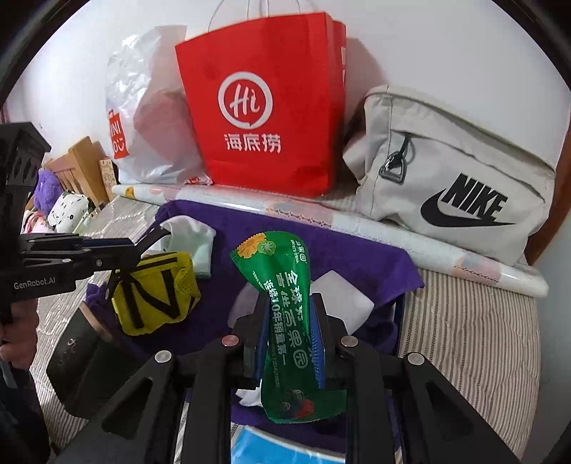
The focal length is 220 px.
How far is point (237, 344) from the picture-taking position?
0.249 ft

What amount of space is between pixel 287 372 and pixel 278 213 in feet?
0.645

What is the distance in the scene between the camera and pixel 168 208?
0.291 m

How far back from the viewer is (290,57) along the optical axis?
18.6 cm

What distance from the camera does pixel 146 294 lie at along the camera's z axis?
18.2cm

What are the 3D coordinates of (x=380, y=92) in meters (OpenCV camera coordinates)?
(0.110, -0.184, 0.207)

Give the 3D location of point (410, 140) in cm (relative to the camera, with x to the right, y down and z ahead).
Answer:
(14.1, -12.0, 21.0)

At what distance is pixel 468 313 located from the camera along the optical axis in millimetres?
195

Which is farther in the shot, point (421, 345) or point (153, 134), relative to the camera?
point (153, 134)

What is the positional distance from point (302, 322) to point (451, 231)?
0.740ft

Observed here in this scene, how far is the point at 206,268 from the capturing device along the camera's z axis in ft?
0.798

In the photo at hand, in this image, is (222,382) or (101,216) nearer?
(222,382)

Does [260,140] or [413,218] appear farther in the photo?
[260,140]

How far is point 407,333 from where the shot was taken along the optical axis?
0.638 ft

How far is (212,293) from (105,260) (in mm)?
131

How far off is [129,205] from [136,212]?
0.174ft

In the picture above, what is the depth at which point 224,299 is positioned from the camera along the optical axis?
0.743ft

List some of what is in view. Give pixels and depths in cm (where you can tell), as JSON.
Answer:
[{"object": "grey Nike bag", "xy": [457, 178], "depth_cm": 19.0}, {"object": "black box", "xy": [82, 364]}, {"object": "yellow pouch", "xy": [153, 293], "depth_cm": 18.7}, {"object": "green snack packet", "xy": [282, 286], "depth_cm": 11.9}, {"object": "purple cloth", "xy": [357, 257], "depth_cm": 22.8}]
